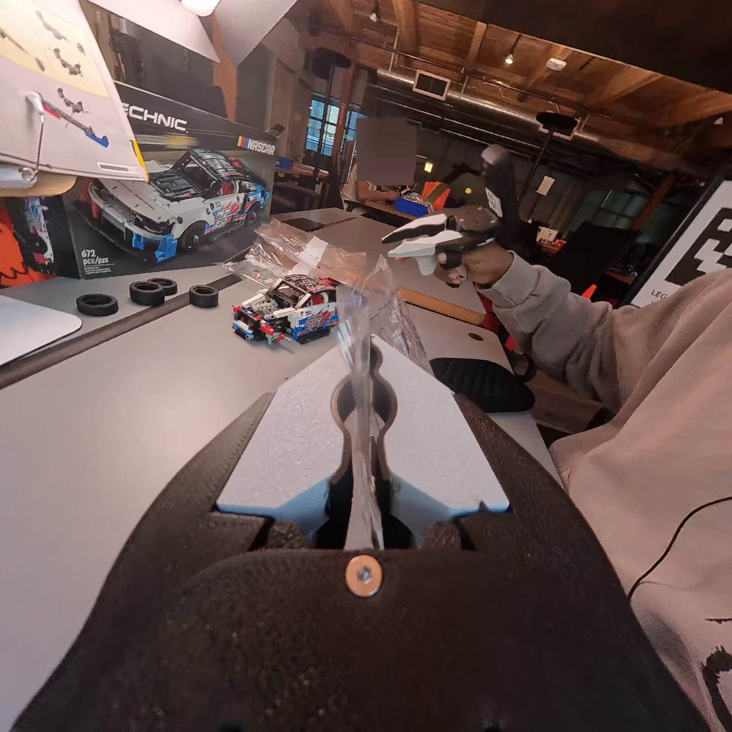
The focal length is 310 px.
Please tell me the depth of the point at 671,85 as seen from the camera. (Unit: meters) About 4.233 m.
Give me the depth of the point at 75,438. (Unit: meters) About 0.261 m.
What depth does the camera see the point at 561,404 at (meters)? About 2.115 m.
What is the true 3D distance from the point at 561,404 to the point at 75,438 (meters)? About 2.454 m.
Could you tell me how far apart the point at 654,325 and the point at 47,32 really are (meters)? About 0.788 m.
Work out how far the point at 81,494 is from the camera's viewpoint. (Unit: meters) About 0.227 m.
